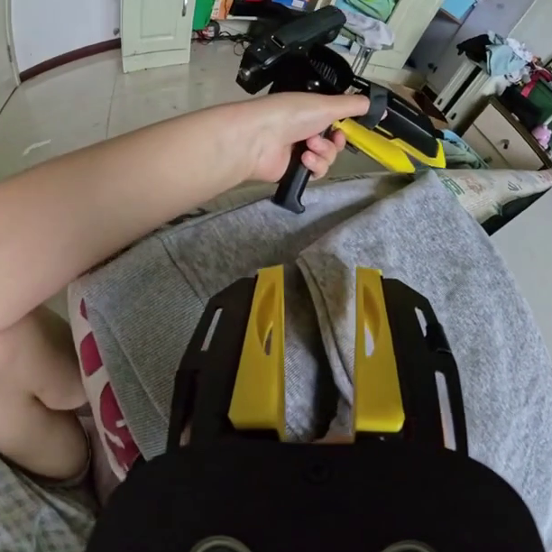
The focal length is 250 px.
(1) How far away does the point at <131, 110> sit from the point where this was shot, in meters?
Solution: Roughly 1.104 m.
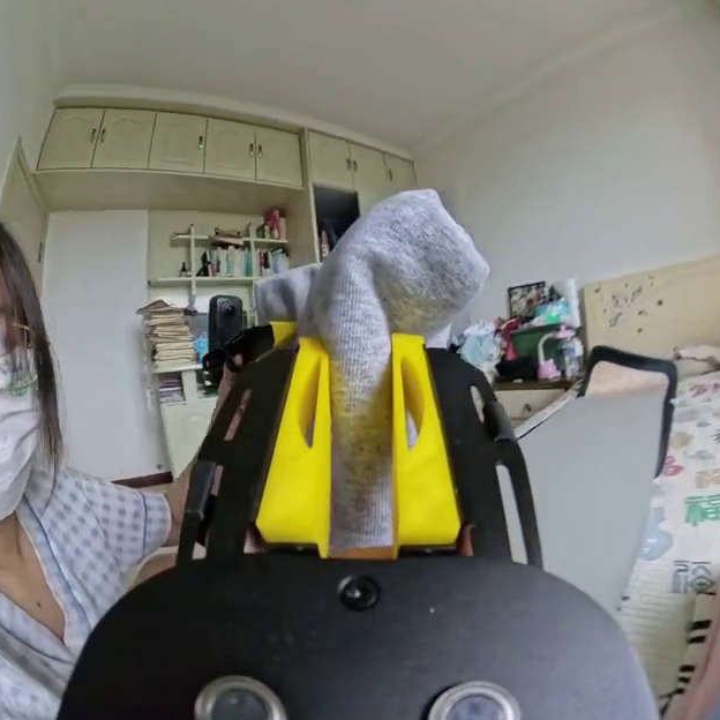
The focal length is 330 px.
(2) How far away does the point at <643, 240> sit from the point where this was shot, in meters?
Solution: Roughly 1.771 m.
